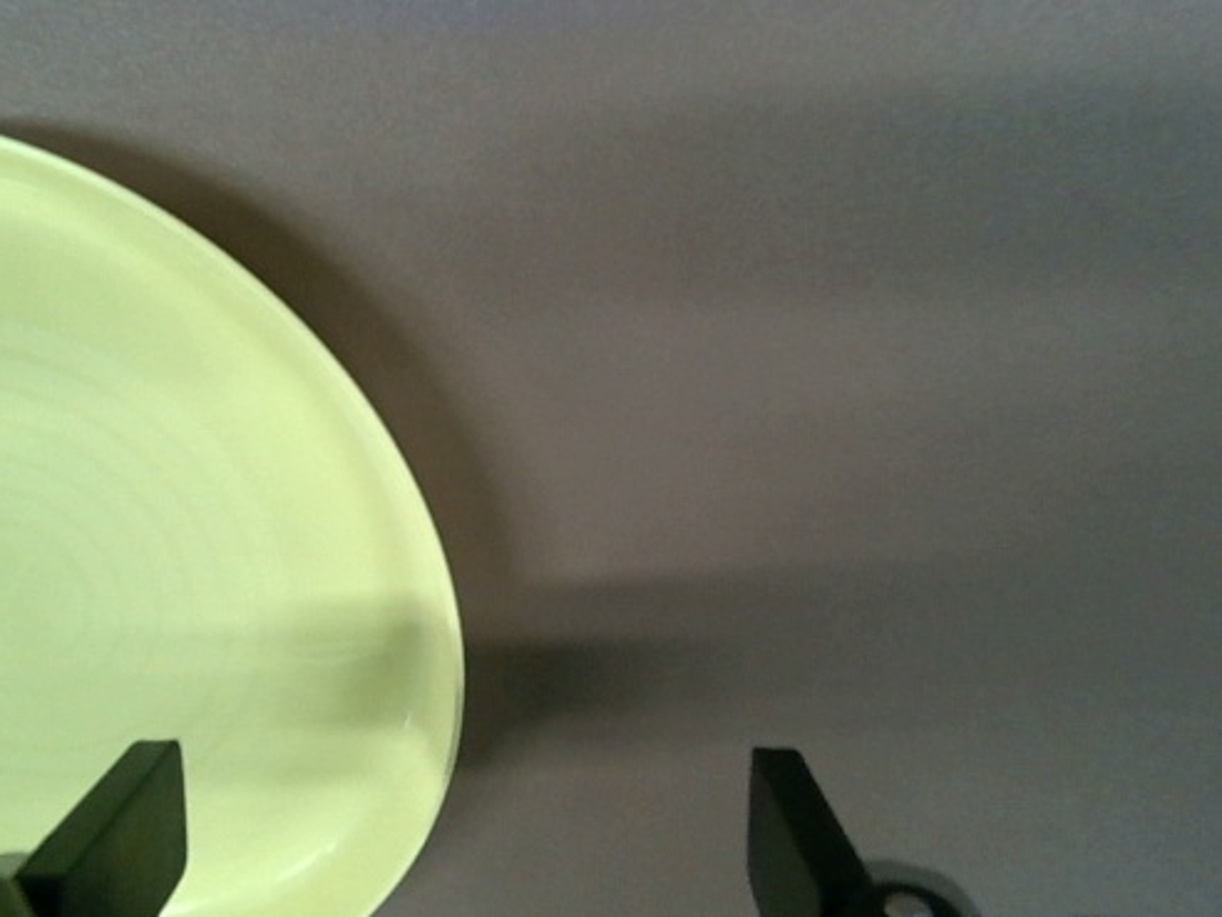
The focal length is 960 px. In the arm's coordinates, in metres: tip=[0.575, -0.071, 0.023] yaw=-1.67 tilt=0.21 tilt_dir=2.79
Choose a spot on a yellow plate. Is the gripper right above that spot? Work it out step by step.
Yellow plate: at (73, 505)
Going straight down, the gripper lands at: (491, 683)
Gap right in the picture ≈ -0.077 m
Gap up in the picture ≈ 0.038 m
Picture right, in the arm's axes = (cos(yaw), sin(yaw)) = (cos(-1.67), sin(-1.67)) = (-0.099, -0.995)
Picture up, in the arm's axes = (-sin(yaw), cos(yaw)) = (0.995, -0.099)
Move = gap right * picture right + gap up * picture up = -0.077 * (-0.099, -0.995) + 0.038 * (0.995, -0.099) = (0.045, 0.073) m
Goal = tip + move = (0.575, -0.071) + (0.045, 0.073) = (0.620, 0.002) m
Length of the move = sqrt(0.045^2 + 0.073^2) = 0.086 m
Lined up (within 0.02 m)? 0.086 >= 0.02, so no
